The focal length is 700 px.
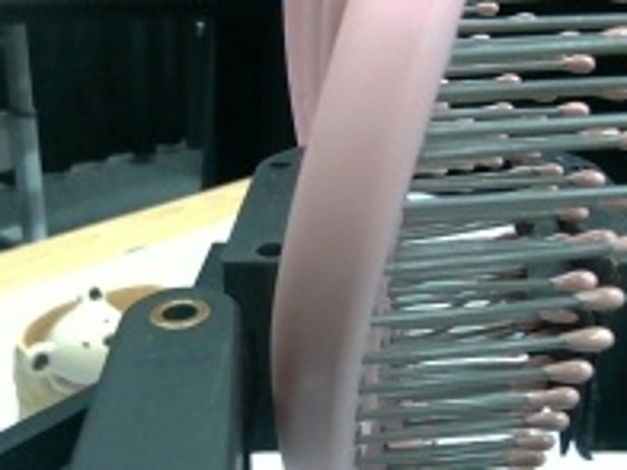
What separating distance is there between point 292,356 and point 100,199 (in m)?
2.298

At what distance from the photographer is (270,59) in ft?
5.051

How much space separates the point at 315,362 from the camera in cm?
7.1

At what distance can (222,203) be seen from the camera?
66.7 centimetres

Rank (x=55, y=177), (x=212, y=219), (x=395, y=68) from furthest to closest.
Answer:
(x=55, y=177)
(x=212, y=219)
(x=395, y=68)

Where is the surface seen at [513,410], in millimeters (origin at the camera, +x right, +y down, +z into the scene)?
(27, 23, 90)

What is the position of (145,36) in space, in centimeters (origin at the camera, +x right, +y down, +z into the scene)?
(-56.3, -67.4, 241.5)

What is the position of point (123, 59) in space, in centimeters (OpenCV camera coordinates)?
(-63.0, -58.9, 238.9)

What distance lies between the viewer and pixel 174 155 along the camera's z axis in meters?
2.718

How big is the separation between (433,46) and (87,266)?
474 millimetres

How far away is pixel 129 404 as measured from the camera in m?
0.065

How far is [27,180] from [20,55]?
1.057ft

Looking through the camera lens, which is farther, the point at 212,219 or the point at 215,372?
the point at 212,219

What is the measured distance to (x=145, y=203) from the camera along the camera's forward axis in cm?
224.9

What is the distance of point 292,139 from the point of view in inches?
62.07

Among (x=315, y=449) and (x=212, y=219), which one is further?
(x=212, y=219)

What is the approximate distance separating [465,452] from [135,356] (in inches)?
1.79

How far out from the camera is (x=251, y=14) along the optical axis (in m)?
1.479

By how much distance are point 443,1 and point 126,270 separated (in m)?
0.457

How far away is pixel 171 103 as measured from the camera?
8.518 ft

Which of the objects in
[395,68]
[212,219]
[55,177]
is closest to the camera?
[395,68]

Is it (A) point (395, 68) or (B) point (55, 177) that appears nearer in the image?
(A) point (395, 68)
